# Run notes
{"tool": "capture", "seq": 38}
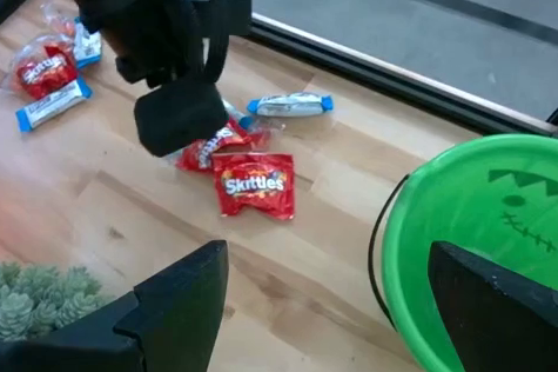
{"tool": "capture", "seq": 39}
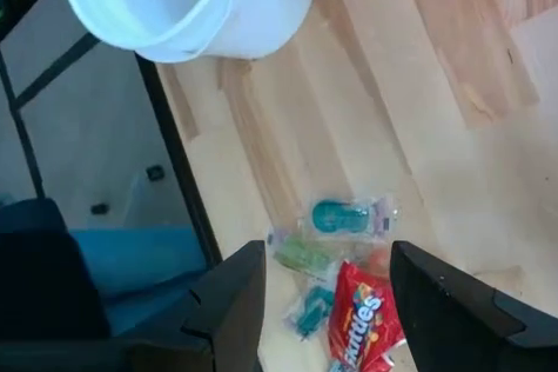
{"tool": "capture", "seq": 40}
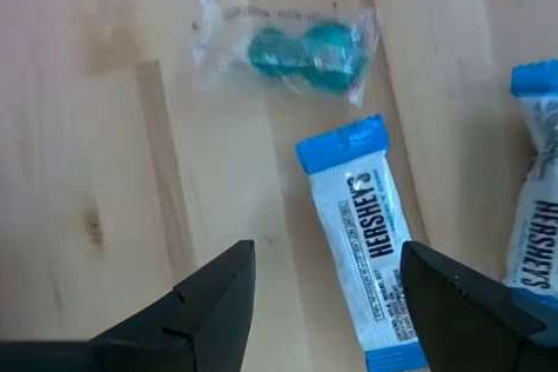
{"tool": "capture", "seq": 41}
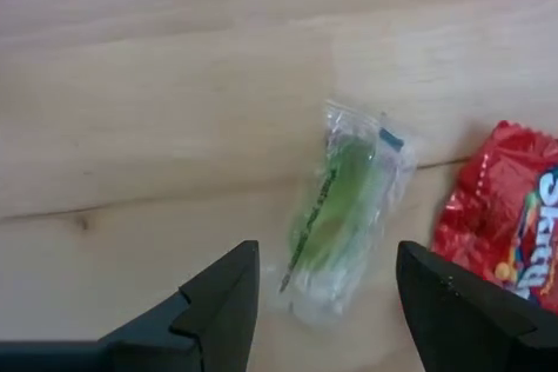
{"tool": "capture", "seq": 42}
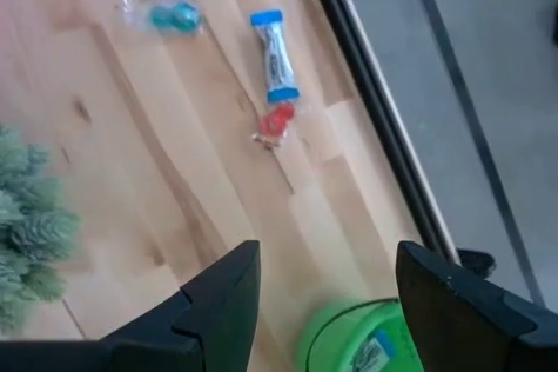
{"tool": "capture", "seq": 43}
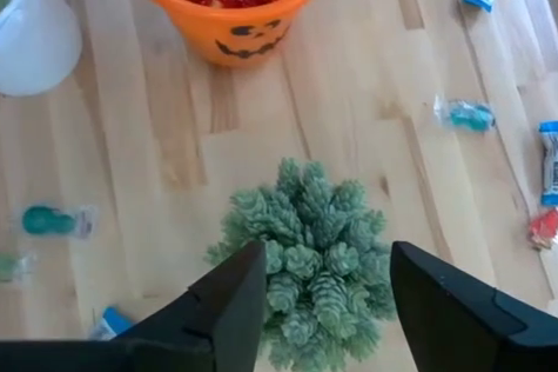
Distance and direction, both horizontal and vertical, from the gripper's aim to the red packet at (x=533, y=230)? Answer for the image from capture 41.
0.066 metres right and 0.001 metres up, then it's aligned.
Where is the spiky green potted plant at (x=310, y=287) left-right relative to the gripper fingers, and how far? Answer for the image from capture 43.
Probably 0.006 metres left.
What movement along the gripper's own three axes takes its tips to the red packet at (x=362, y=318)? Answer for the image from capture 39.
0.031 metres right, 0.115 metres down and 0.123 metres forward in the gripper frame.
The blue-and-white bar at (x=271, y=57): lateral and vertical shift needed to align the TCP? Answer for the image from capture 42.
Just 0.042 metres left and 0.053 metres up.
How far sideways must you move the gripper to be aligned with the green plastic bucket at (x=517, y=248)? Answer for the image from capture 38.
Looks like 0.172 metres right.
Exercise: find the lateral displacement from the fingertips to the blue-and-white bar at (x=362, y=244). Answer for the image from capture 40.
Maybe 0.011 metres right.
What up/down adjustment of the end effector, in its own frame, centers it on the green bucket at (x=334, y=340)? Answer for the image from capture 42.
0.151 metres down relative to the gripper axis.
